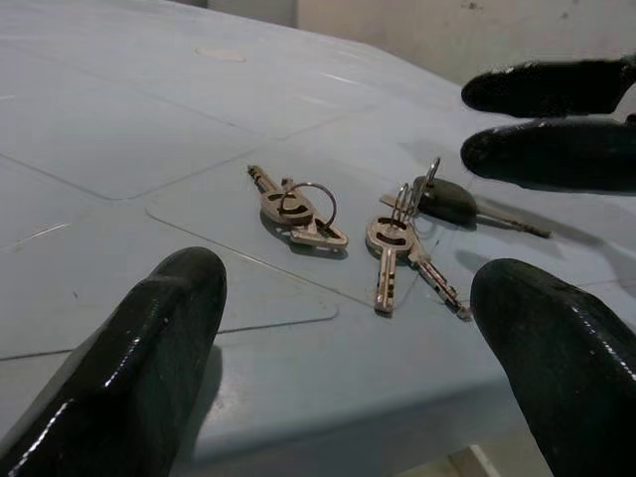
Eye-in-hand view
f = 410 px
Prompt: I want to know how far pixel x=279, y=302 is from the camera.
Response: About 13.0 centimetres.

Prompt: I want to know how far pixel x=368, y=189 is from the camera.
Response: About 21.5 centimetres.

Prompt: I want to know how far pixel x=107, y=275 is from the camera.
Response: About 12.1 centimetres.

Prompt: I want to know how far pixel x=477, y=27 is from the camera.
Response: About 84.5 centimetres.

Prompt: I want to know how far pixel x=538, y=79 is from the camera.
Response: About 21.0 centimetres.

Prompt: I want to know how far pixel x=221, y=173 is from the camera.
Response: About 19.1 centimetres.

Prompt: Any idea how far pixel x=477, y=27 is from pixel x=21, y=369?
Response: About 97.3 centimetres.

